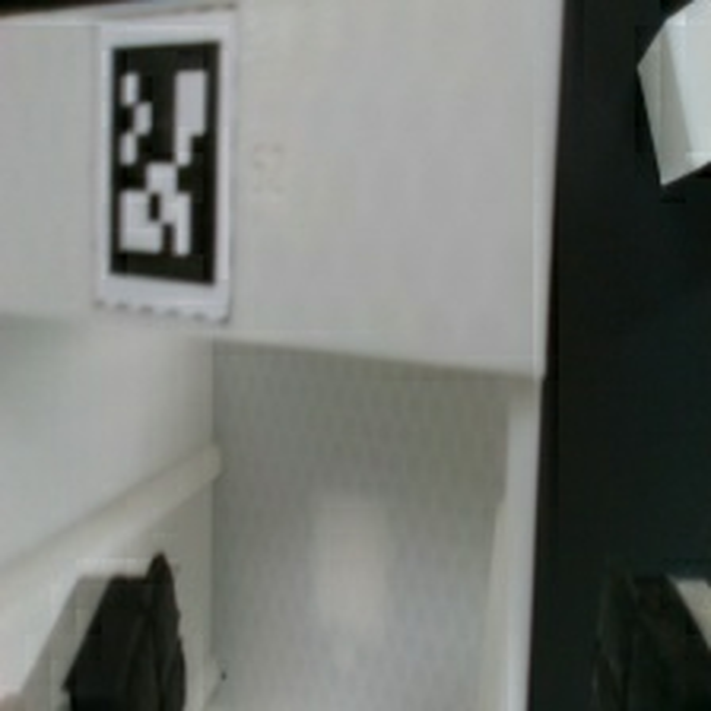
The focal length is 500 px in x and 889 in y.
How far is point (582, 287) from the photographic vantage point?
0.494ft

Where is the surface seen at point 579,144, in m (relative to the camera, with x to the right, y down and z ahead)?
(0.065, -0.034, 0.149)

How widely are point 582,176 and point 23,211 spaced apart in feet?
0.458

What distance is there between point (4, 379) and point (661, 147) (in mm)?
166

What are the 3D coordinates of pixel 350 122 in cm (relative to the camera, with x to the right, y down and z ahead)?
(-0.1, -1.8, 6.9)

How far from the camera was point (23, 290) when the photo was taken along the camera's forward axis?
0.089m

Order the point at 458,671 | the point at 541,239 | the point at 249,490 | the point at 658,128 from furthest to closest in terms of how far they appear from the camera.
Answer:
the point at 249,490, the point at 458,671, the point at 658,128, the point at 541,239

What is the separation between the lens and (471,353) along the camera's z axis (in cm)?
6.6

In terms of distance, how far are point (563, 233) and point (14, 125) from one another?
13.7 centimetres

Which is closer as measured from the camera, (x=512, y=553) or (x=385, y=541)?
(x=512, y=553)

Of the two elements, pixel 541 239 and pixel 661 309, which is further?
pixel 661 309

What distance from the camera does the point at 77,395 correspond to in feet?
0.426

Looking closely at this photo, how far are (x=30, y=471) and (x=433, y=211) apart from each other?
4.13 inches

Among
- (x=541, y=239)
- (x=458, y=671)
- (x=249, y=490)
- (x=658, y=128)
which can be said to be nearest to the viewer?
(x=541, y=239)

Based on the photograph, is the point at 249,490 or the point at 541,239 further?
the point at 249,490

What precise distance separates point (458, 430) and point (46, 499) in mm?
116

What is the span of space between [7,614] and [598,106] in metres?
0.169

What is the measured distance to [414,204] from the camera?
6.7 centimetres

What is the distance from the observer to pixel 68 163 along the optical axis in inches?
3.32

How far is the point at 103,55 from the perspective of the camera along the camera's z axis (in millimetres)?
81

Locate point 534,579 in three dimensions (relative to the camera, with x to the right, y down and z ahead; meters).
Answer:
(0.055, 0.041, 0.159)

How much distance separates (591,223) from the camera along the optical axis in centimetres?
14.9

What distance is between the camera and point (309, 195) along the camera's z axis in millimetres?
72
